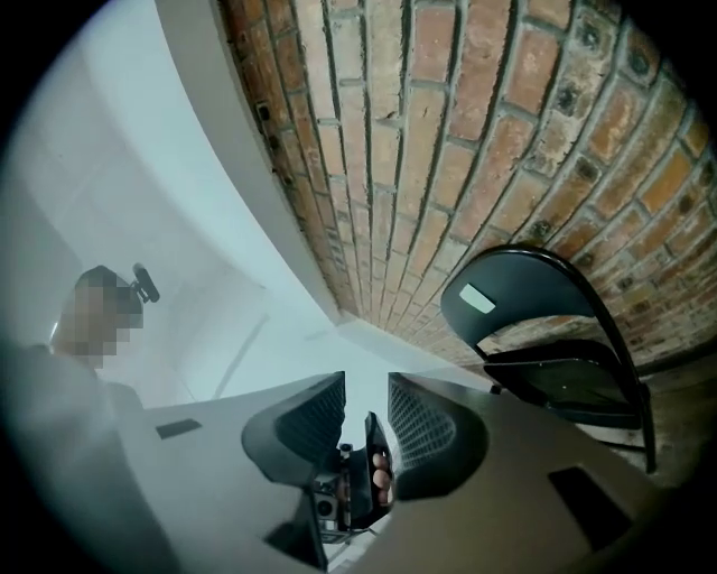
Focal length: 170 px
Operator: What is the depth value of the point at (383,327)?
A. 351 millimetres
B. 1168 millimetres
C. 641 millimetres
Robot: B.
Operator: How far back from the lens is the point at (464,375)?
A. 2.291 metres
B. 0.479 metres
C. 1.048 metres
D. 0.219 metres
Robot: C.
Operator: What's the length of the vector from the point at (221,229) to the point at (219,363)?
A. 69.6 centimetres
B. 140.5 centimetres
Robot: B.
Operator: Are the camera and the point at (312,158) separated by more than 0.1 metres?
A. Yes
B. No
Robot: A.
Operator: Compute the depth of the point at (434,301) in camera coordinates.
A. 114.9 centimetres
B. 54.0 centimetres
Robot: B.
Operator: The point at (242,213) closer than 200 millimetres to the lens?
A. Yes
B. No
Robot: B.
